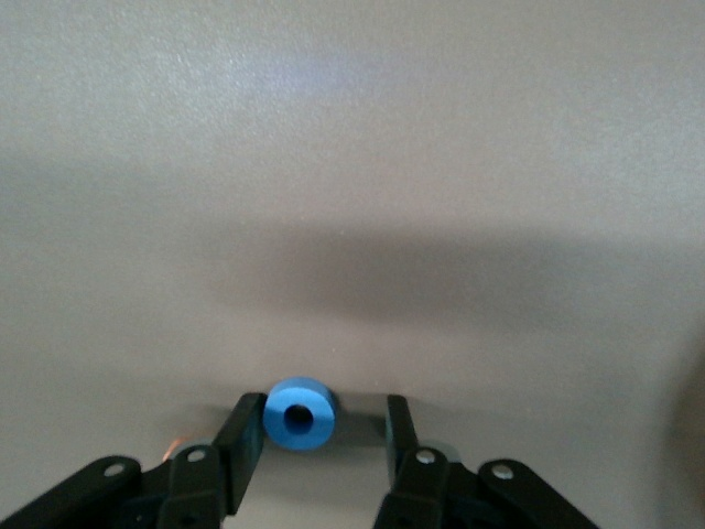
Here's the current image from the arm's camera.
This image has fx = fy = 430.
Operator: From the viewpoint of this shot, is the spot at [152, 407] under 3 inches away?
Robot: no
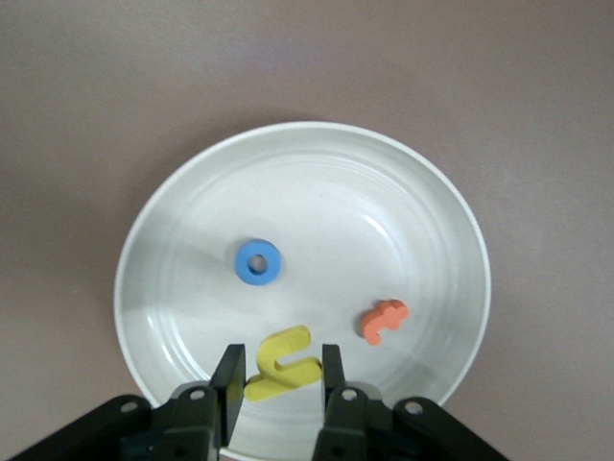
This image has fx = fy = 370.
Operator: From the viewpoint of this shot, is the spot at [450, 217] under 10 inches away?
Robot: yes
